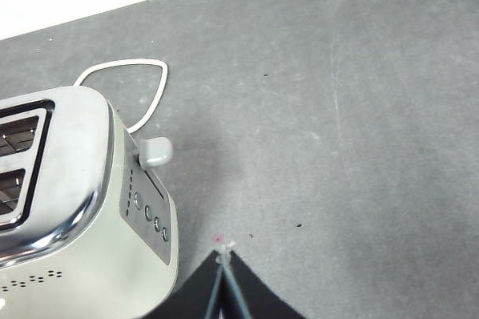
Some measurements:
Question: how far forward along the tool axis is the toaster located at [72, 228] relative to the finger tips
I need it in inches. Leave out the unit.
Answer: 3.3

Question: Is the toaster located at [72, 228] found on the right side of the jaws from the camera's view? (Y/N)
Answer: N.

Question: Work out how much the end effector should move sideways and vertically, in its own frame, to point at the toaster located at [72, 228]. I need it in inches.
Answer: left 3.8, then down 1.2

